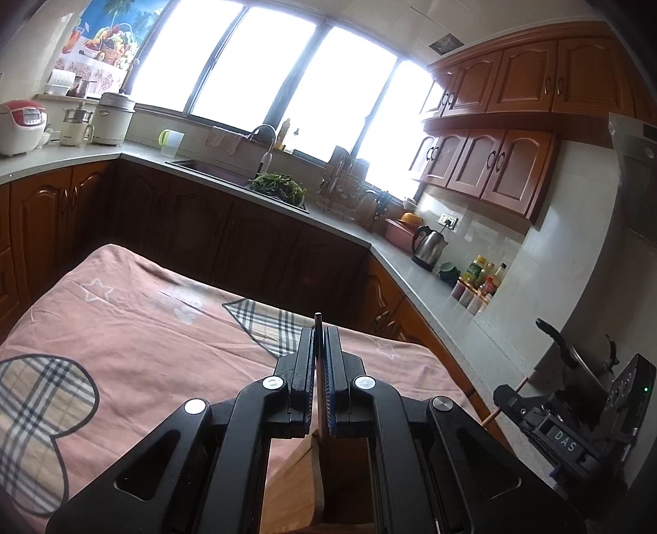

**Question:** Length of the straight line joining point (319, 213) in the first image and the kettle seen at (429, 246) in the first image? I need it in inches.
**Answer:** 26.1 in.

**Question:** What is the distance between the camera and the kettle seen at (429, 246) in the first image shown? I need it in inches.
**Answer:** 53.7 in.

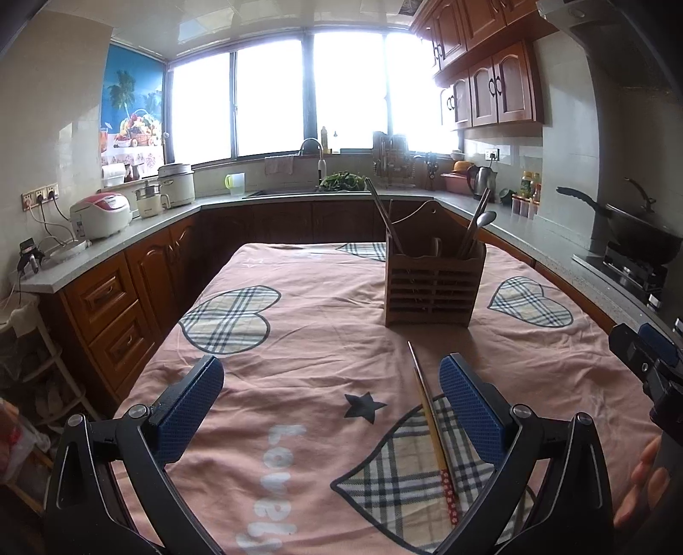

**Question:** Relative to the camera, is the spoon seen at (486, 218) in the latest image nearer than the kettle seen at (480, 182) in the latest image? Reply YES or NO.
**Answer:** YES.

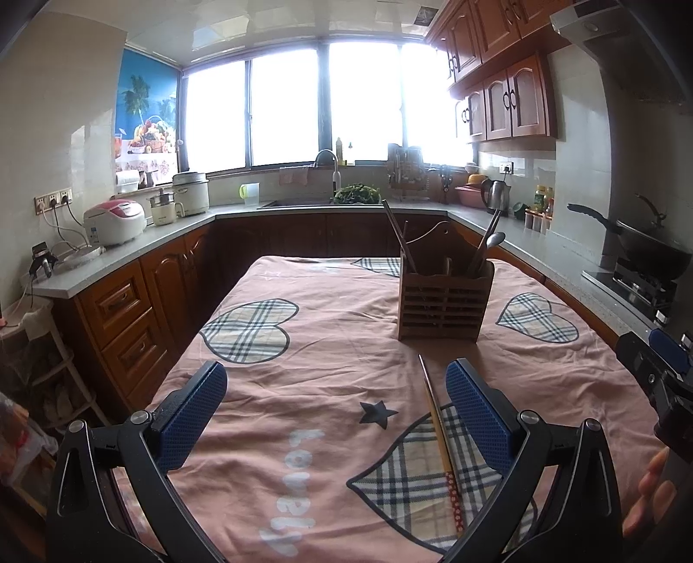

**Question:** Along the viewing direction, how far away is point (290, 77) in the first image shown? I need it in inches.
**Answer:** 58.7 in.

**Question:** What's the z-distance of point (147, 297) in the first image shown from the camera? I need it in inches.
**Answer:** 13.5 in.

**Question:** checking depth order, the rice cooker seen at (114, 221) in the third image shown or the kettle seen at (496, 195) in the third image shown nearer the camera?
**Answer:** The rice cooker.

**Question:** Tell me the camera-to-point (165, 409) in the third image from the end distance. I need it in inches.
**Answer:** 8.2 in.

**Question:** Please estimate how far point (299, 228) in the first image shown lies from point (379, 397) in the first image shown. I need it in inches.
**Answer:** 46.2 in.

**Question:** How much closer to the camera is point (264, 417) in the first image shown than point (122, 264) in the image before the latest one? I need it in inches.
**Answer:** 30.5 in.

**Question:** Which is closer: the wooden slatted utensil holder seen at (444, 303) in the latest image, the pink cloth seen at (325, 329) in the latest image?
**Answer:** The wooden slatted utensil holder.

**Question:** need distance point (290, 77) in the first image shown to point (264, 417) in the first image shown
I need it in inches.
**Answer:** 81.3 in.

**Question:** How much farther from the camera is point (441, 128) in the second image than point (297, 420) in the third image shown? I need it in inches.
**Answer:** 55.6 in.

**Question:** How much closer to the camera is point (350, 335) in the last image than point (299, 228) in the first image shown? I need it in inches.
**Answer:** 30.6 in.

